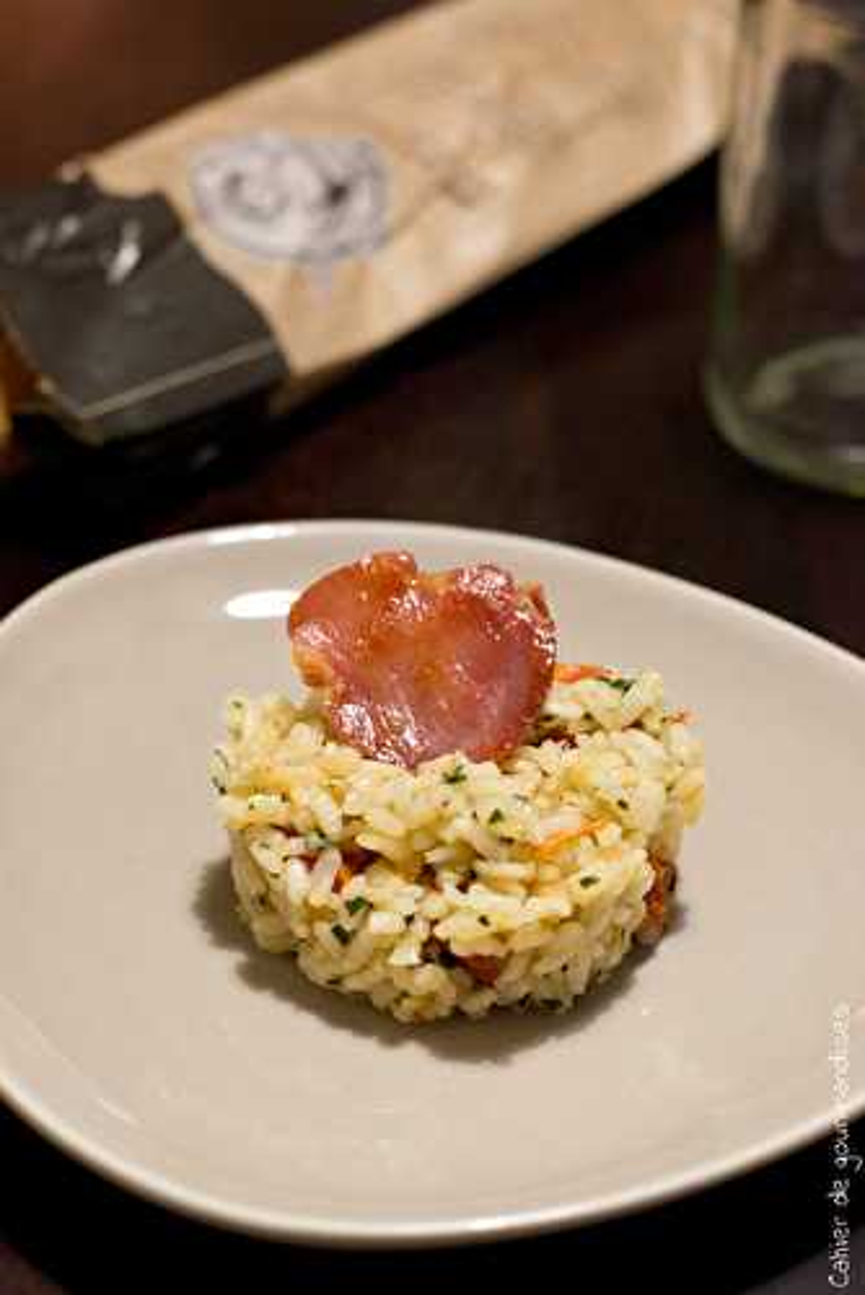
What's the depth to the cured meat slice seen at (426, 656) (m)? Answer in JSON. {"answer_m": 0.519}
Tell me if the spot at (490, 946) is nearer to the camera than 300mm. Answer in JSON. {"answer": false}
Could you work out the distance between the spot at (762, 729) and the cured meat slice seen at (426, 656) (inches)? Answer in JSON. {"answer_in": 2.7}
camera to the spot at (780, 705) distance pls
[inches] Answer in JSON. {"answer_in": 21.9}
